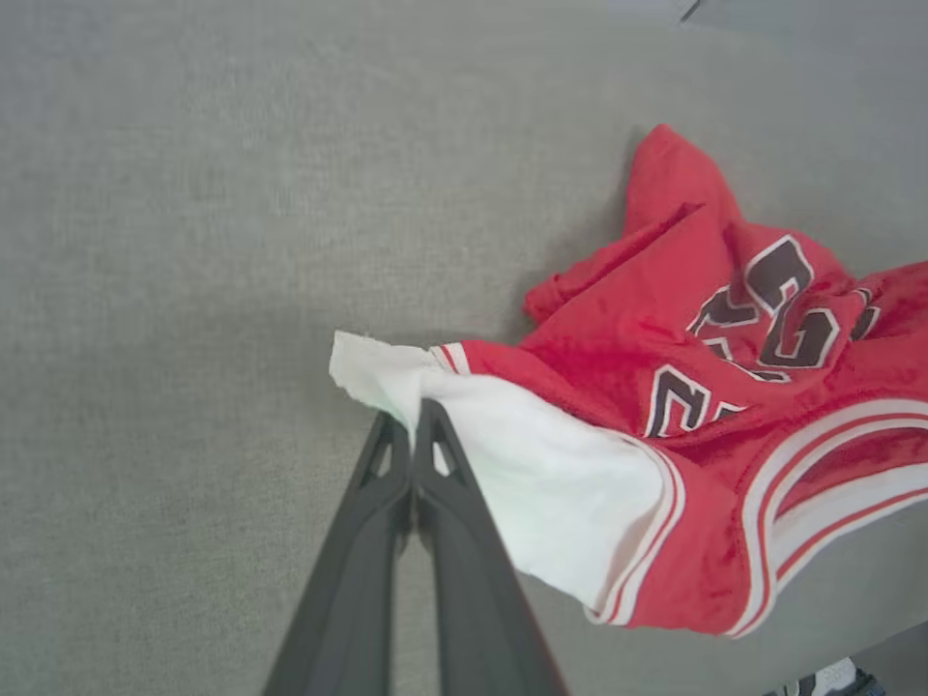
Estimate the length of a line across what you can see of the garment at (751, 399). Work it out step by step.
True size ≈ 19.7 cm
Endpoints: (626, 217), (844, 533)
Size in pixels = √((844 − 626)² + (533 − 217)²) = 384 px
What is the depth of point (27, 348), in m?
0.204
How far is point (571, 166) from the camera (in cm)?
30.0
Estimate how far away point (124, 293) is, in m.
0.218
